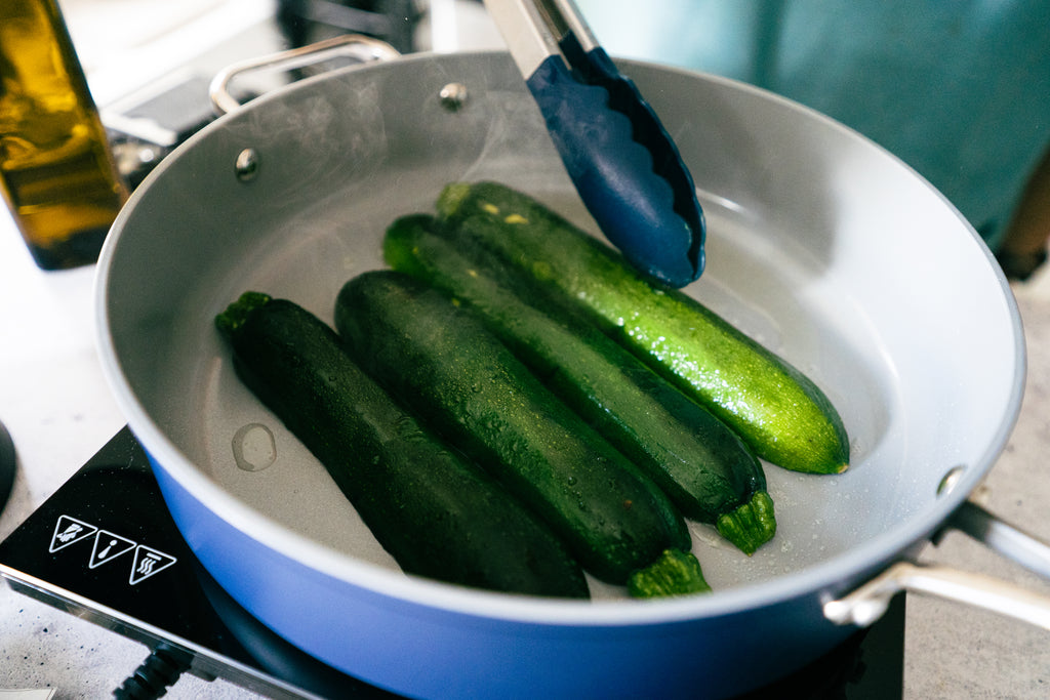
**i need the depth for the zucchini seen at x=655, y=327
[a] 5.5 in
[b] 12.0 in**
[b]

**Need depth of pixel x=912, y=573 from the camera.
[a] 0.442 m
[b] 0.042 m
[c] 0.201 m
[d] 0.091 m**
[c]

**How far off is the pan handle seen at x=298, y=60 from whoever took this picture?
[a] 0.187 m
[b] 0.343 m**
[b]

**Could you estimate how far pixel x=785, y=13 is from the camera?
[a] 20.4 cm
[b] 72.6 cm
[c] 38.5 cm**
[c]

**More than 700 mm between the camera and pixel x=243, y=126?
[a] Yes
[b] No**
[b]

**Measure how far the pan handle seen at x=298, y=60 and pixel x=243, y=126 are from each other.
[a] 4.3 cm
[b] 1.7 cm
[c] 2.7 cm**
[a]

